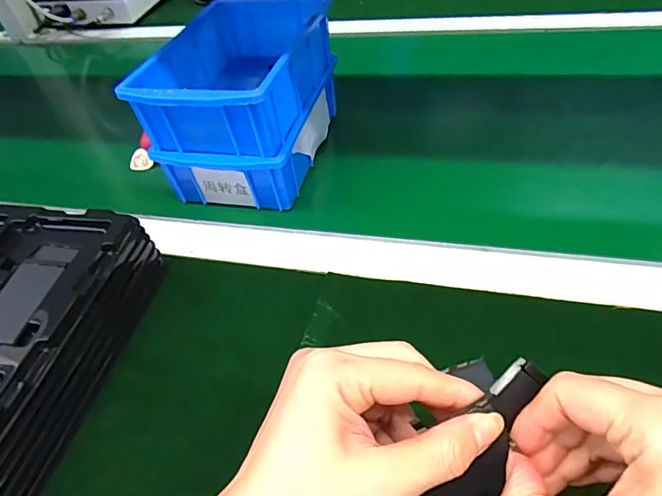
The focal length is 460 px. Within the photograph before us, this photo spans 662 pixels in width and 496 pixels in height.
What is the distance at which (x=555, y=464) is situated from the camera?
196mm

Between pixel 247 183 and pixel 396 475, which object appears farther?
pixel 247 183

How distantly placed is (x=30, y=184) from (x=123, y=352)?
0.57 m

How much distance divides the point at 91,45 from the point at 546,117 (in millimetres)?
757

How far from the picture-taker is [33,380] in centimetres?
27.9

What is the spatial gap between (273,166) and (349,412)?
26.1 centimetres

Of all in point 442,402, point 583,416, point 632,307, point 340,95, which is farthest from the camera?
point 340,95

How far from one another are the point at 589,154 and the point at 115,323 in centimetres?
49.2

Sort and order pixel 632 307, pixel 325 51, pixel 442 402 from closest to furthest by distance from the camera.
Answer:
pixel 442 402, pixel 632 307, pixel 325 51

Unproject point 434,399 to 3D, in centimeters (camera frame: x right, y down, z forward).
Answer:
(4.4, 6.4, 19.4)

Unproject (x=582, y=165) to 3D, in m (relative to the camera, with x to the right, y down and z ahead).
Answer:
(0.275, -0.090, 0.504)

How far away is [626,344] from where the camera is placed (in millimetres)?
304

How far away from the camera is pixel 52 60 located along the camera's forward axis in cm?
85.2

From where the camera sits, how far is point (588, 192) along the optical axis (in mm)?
509

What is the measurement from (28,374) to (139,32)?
74.0cm

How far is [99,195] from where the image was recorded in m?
0.90

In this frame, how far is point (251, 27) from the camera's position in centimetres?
50.3

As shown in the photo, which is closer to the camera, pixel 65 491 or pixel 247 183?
pixel 65 491

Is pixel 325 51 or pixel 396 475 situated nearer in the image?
pixel 396 475

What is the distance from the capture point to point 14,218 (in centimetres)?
38.0

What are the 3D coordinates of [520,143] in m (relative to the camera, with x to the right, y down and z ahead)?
(0.216, -0.119, 0.525)

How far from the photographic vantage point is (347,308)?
0.35 metres

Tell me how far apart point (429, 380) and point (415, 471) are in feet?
0.12
